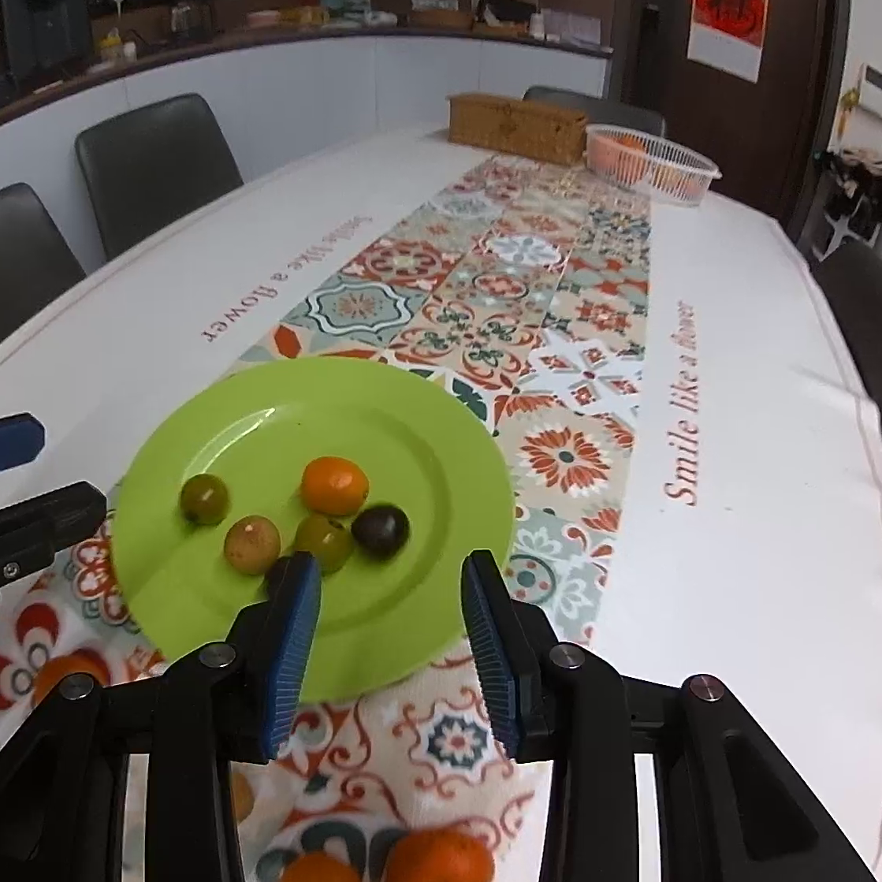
<question>To pick up the dark purple fruit at (381, 529), how wide is it across in mm?</question>
<answer>27 millimeters.</answer>
<question>Which of these two is further from the camera: the patterned runner, the dark purple fruit at (381, 529)?</question>
<answer>The patterned runner.</answer>
<question>Work out how far the oval orange fruit at (333, 482) is from the camera's viewpoint. I need it in mm.</question>
<answer>246 millimeters.</answer>
